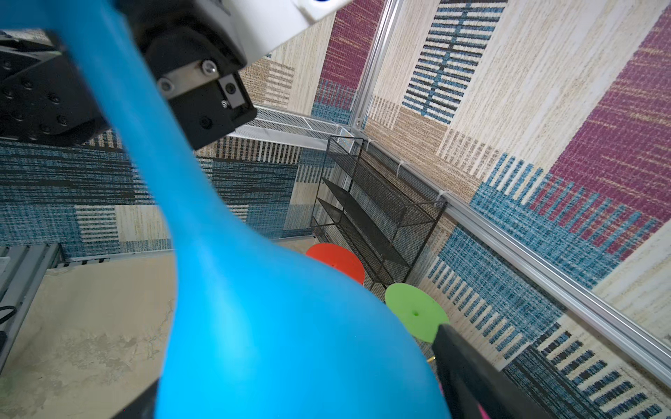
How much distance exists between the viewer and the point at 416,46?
0.587 m

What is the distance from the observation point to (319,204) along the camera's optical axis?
90.7cm

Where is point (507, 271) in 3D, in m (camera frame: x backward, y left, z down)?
(-0.446, -0.332, 0.115)

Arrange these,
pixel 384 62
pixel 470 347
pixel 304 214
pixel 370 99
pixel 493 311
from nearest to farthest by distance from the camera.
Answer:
pixel 470 347
pixel 493 311
pixel 384 62
pixel 370 99
pixel 304 214

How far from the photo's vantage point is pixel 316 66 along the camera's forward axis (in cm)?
64.2

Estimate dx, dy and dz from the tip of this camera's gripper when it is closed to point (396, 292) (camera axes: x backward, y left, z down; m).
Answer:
(-0.189, -0.079, 0.045)

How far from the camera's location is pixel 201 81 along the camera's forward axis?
0.123 metres

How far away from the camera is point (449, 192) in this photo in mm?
511

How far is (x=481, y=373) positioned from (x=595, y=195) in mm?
440

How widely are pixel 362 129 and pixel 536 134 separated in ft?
1.510

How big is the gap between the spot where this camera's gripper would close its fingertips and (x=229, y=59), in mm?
132

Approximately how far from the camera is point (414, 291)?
0.291 m

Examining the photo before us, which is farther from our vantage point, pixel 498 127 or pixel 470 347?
pixel 498 127

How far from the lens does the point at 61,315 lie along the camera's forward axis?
0.456m

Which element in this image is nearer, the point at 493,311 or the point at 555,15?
the point at 555,15

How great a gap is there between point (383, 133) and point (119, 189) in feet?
2.295

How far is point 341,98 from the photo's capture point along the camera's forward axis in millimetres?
726

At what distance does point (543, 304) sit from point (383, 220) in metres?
0.385

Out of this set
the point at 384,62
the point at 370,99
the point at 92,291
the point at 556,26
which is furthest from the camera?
the point at 370,99

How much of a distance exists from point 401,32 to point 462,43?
0.195 meters

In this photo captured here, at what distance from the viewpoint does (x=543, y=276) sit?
361mm

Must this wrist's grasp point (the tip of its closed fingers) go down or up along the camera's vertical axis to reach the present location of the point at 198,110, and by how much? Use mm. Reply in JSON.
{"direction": "up", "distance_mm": 104}

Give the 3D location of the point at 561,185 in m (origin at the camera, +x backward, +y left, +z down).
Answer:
(-0.373, -0.363, -0.032)

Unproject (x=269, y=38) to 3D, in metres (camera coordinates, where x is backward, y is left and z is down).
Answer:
(-0.146, 0.039, -0.098)

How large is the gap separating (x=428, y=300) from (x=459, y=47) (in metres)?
0.495

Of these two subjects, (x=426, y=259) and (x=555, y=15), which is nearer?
(x=555, y=15)

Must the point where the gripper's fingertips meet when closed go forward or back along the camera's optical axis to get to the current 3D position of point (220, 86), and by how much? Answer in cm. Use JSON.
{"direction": "forward", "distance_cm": 4.5}
